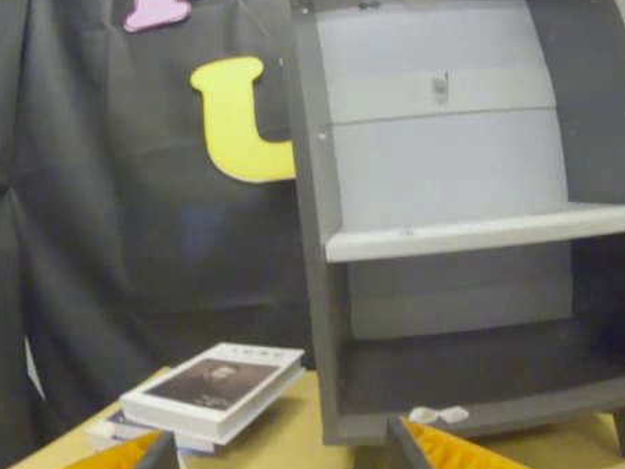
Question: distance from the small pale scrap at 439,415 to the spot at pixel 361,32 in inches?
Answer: 26.1

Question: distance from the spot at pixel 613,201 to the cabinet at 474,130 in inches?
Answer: 10.5

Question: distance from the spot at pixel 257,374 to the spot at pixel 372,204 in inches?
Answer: 14.1

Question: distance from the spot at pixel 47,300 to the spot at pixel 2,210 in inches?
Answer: 11.4

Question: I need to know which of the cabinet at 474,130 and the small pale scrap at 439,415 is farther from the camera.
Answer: cabinet

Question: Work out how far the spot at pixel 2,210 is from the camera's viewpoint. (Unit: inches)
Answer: 35.4

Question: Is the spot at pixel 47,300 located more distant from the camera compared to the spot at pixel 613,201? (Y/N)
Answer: Y

